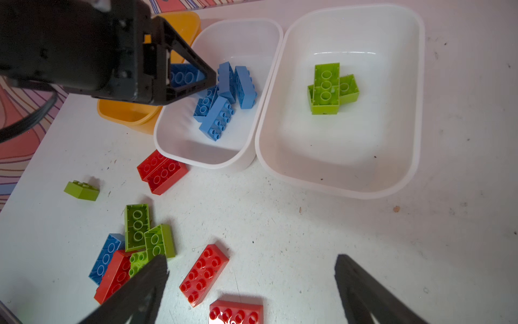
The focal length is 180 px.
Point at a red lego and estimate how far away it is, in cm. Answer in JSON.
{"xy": [204, 273], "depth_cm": 23.3}
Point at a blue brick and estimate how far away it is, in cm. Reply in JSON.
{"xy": [245, 88], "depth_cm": 29.5}
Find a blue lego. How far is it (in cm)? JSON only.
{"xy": [114, 243], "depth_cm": 29.4}
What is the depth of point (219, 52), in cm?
35.5
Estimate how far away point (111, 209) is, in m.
0.342
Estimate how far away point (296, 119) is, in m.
0.286
